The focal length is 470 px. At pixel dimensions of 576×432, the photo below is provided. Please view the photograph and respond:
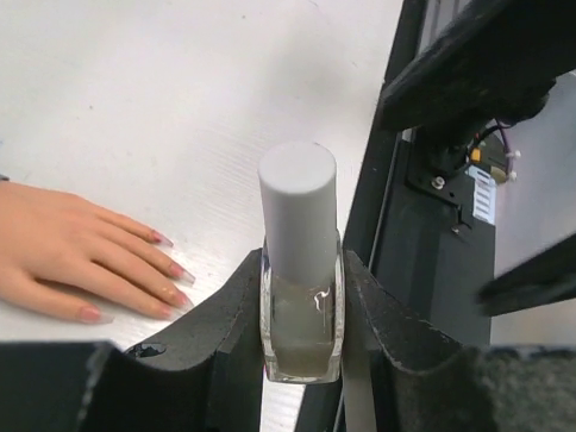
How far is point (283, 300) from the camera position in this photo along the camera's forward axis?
106mm

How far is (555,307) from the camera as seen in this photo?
48.7cm

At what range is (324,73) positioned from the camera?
1.755 ft

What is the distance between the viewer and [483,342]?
1.448ft

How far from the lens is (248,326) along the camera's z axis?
92mm

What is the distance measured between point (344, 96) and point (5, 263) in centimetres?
37.0

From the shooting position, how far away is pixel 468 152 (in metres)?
0.53

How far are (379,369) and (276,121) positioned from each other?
43.3 centimetres

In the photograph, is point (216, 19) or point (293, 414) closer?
point (293, 414)

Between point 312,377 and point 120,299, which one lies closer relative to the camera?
point 312,377

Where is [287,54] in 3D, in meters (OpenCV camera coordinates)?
(0.000, -0.185, 0.530)

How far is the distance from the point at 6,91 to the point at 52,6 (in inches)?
4.35

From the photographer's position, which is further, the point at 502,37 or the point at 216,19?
the point at 216,19

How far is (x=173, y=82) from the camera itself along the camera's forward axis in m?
0.46

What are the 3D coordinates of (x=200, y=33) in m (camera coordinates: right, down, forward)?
(-0.094, -0.196, 0.502)

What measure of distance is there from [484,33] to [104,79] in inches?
16.30

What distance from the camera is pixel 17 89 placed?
408 mm

